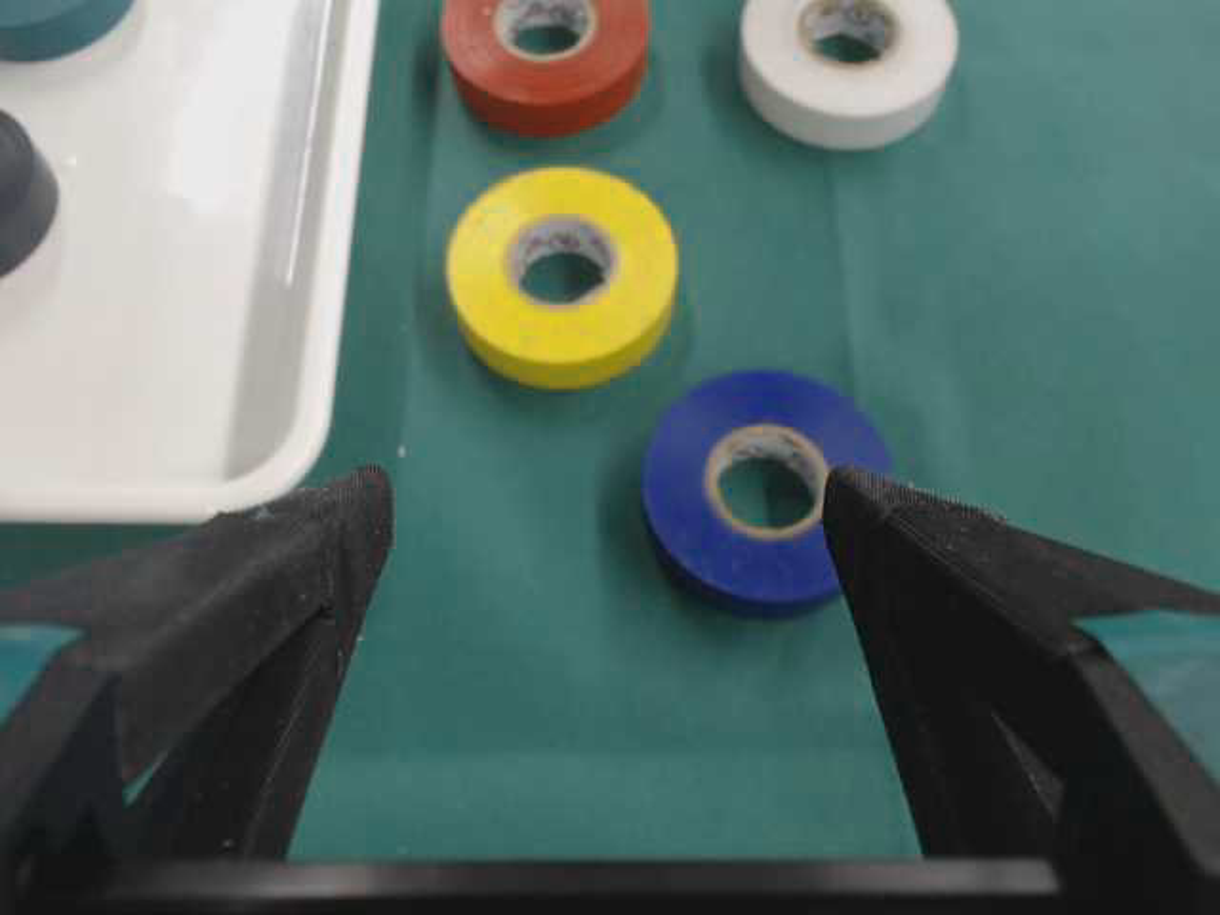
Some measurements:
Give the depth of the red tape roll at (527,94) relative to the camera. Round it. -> 42 cm
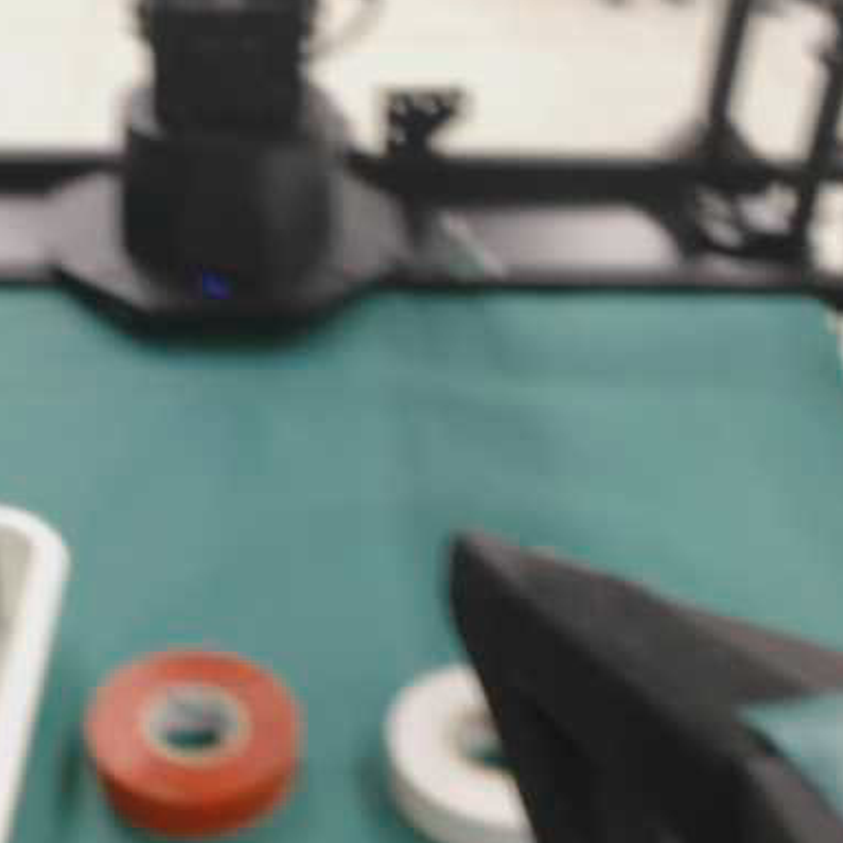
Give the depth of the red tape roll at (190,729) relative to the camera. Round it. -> 52 cm
